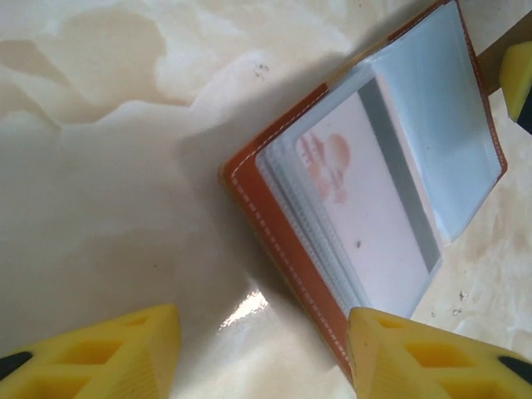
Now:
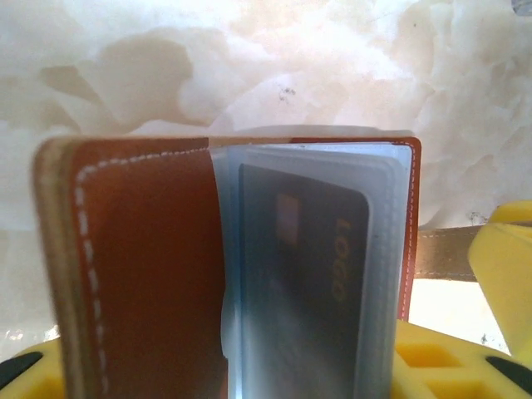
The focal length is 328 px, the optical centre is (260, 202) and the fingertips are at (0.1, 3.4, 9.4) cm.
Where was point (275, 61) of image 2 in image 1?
[246, 37]
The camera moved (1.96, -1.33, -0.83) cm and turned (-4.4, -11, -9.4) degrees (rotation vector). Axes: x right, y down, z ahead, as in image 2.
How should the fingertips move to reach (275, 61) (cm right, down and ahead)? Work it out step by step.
In image 1: (246, 37)
Lens distortion: small
Corrected for the turn = (246, 37) rotated by (4.4, 11, 9.4) degrees = (341, 6)
Disparity in x = 341 - 275 = 66 px
Pixels from centre = 341 - 260 = 81 px
Depth = (focal length × move right - pixels from centre × move ahead) / disparity = (328 × 1.96 - 81 × (-0.83)) / 66 = (642.88 - (-67.23)) / 66 = 710.11 / 66 = 10.8 cm
Right of the camera = (x - centre x) × depth / focal length = (275 - 260) × 10.8 / 328 = 0.5 cm
Down from the camera = (y - centre y) × depth / focal length = (61 - 202) × 10.8 / 328 = -4.6 cm
Offset = (right, down, depth) - fingertips = (0.5, -4.6, 10.8) - (0.1, 3.4, 9.4) = (0.4, -8.0, 1.4) cm
Between the fingers? no
